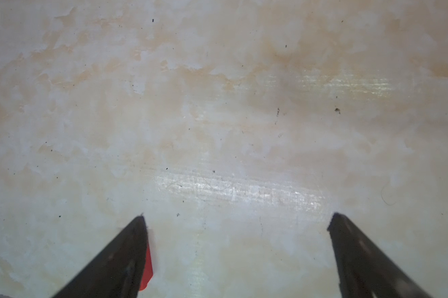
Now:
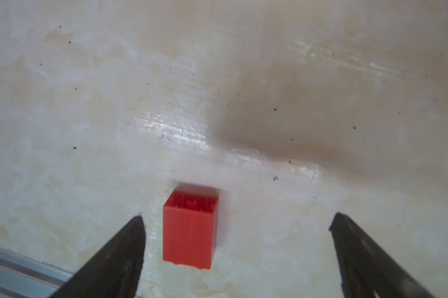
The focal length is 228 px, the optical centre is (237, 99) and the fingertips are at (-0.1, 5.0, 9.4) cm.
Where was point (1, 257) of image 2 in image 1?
out of view
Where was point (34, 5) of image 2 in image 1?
[32, 132]
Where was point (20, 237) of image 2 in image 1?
[31, 290]
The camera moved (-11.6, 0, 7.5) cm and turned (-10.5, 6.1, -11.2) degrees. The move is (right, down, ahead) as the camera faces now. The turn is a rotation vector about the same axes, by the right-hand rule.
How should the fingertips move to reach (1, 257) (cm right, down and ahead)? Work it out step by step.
In image 1: out of view, so can't triangulate
Depth ~ 18.7 cm
Right of the camera ~ -19.4 cm
Down from the camera ~ 12.2 cm
Offset = (right, down, depth) - fingertips = (-19.4, 12.2, 18.7) - (-0.1, 5.0, 9.4) = (-19.3, 7.2, 9.3) cm
If I closed now, would that point be between the fingertips? no
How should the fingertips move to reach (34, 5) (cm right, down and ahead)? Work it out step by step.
In image 1: (32, 132)
Lens distortion: small
Corrected for the turn = (32, 132) rotated by (10.5, -6.1, 11.2) degrees = (-17, 44)
Shift in x = -17 - 34 = -51 px
Pixels from centre = -17 - 237 = -254 px
Depth = (focal length * move right - pixels from centre * move ahead) / shift = (228 * (-11.6) - (-254) * 7.5) / (-51) = (-2644.8 - (-1905)) / (-51) = -739.8 / (-51) = 14.5 cm
Right of the camera ~ -13.0 cm
Down from the camera ~ -5.6 cm
Offset = (right, down, depth) - fingertips = (-13.0, -5.6, 14.5) - (-0.1, 5.0, 9.4) = (-12.9, -10.6, 5.1) cm
If I closed now, would that point be between the fingertips? no
